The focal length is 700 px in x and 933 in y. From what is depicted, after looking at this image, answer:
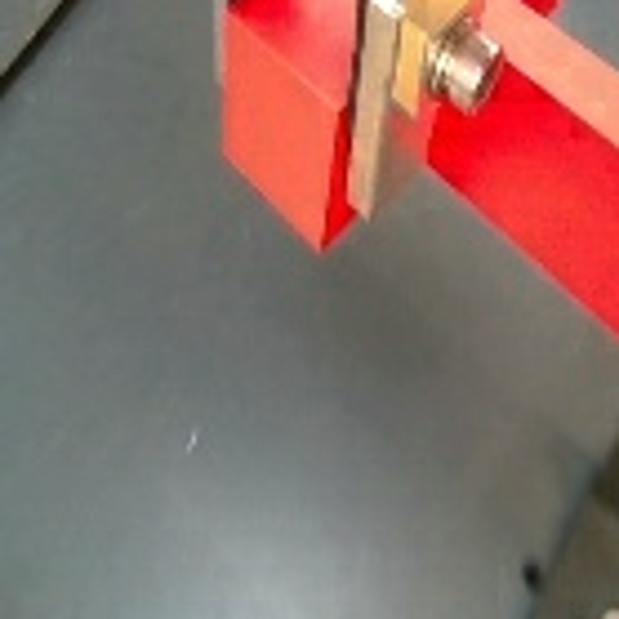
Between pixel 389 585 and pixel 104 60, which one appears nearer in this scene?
pixel 389 585

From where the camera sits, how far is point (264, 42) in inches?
5.45

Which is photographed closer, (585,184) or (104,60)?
(585,184)

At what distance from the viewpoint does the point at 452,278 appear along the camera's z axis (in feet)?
0.879

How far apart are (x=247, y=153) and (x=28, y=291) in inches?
6.51

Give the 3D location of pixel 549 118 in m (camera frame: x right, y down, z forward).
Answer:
(0.049, -0.029, 0.143)

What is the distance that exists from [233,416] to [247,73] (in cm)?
13.4

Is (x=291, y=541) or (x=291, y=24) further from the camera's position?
(x=291, y=541)

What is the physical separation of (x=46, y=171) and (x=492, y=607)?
0.731ft

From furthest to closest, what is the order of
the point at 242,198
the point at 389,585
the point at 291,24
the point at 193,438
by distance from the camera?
the point at 242,198 > the point at 193,438 > the point at 389,585 > the point at 291,24

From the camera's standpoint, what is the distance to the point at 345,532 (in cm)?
24.5

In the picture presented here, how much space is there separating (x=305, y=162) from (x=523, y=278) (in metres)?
0.147

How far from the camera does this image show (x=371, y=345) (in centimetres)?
26.3

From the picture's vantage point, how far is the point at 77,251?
0.946 ft

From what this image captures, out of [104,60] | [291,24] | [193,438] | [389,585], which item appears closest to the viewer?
[291,24]

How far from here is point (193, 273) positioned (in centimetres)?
28.0

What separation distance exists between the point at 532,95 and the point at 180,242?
0.172 metres

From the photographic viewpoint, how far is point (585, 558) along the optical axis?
0.229 m

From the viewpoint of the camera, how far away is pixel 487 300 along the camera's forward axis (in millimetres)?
264

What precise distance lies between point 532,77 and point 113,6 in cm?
24.2

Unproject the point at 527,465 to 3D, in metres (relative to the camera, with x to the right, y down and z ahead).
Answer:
(0.074, 0.040, 0.246)

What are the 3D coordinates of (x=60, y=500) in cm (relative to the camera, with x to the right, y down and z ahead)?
(-9.3, 5.3, 25.8)

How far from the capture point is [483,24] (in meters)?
0.148
